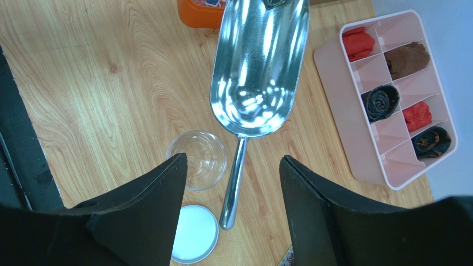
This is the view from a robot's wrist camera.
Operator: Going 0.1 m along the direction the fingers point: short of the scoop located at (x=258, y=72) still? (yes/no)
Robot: No
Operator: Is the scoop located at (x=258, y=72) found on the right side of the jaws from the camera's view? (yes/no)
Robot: Yes
